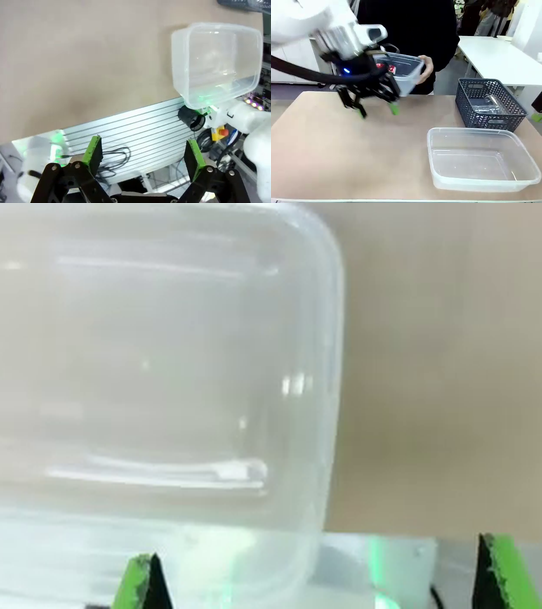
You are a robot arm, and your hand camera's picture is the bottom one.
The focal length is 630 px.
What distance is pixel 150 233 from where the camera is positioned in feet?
1.209

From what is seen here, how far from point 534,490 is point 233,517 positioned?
206mm

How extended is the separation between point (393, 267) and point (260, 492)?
0.166 meters

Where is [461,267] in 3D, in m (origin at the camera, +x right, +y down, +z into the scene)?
(0.115, -0.085, 0.366)

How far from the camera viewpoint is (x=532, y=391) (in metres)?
0.385

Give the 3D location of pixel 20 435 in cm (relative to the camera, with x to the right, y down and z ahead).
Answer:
(-17.2, 1.9, 40.7)

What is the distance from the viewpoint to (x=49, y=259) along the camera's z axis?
0.375 meters

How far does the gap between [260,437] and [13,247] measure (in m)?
0.202

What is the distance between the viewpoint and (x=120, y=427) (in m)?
0.402

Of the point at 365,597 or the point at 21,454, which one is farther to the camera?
the point at 365,597

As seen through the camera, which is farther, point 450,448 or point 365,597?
point 365,597

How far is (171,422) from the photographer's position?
0.400 metres

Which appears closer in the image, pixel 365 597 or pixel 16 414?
pixel 16 414

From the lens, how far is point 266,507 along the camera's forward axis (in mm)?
404

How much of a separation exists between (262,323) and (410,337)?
3.58 inches

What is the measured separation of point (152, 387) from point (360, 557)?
0.243 m

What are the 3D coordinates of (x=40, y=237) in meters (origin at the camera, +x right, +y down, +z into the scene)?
(-0.146, -0.107, 0.372)

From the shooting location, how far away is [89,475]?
0.412m

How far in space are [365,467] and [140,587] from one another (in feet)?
0.950

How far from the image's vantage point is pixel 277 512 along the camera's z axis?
15.72 inches

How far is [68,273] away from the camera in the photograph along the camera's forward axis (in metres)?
0.377
